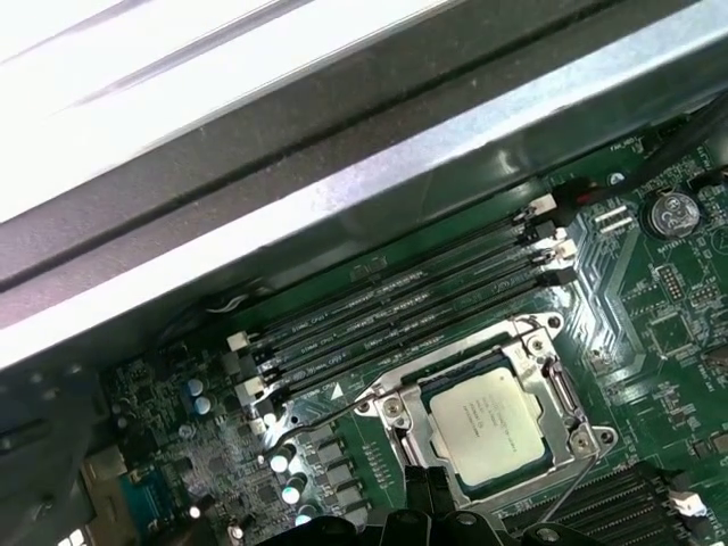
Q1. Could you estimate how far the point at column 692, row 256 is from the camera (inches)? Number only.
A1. 8

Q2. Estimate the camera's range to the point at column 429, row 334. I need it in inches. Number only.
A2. 8

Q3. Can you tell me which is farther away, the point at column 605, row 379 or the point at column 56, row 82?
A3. point at column 56, row 82

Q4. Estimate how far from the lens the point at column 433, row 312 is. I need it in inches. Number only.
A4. 8

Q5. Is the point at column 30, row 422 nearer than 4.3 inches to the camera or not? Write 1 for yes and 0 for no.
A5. 0

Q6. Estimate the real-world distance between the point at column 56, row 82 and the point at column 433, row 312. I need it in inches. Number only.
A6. 9

